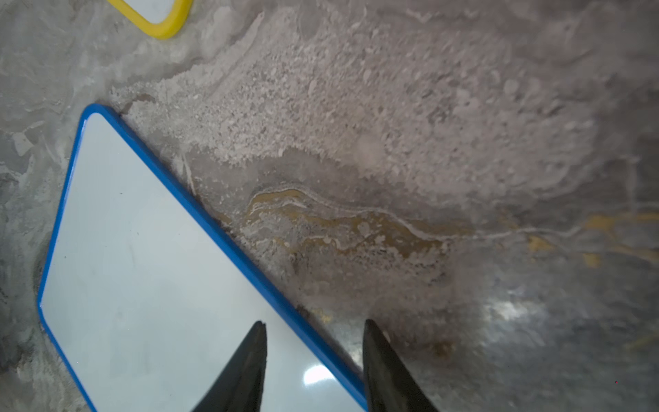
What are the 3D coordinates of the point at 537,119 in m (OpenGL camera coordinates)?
(0.068, 0.024, -0.070)

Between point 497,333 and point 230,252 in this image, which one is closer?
point 497,333

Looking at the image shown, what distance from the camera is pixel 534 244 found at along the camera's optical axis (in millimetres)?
74

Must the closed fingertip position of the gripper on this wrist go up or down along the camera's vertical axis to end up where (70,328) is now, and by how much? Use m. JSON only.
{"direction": "down", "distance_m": 0.053}

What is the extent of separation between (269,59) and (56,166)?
0.687ft

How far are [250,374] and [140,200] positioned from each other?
134 mm

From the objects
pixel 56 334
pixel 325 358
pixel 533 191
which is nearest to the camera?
pixel 533 191

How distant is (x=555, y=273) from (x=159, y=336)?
20.7cm

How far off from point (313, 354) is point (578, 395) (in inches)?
3.59

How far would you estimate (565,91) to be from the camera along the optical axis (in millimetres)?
67

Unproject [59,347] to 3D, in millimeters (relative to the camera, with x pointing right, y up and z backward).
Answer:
(-242, -128, -217)

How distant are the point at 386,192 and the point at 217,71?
99 mm

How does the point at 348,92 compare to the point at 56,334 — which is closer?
the point at 348,92

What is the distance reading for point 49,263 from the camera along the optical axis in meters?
0.21

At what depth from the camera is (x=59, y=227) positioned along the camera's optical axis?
0.634ft

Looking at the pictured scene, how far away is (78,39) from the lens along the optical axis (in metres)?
0.16

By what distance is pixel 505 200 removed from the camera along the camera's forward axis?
0.07 metres

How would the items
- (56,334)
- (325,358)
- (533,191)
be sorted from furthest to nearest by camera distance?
(56,334) > (325,358) > (533,191)

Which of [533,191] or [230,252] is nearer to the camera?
[533,191]

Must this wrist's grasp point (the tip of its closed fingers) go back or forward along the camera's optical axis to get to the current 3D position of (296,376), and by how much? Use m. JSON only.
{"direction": "forward", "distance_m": 0.020}

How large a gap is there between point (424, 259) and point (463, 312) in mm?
22

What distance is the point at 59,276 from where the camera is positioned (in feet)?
0.66

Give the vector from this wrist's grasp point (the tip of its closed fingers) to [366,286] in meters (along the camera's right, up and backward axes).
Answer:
(0.020, 0.018, -0.001)

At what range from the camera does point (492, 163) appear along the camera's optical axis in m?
0.08

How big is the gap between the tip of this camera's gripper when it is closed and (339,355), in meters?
0.02

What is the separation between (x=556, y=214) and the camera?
0.07 meters

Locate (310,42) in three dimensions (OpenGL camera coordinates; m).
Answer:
(-0.002, 0.062, -0.095)
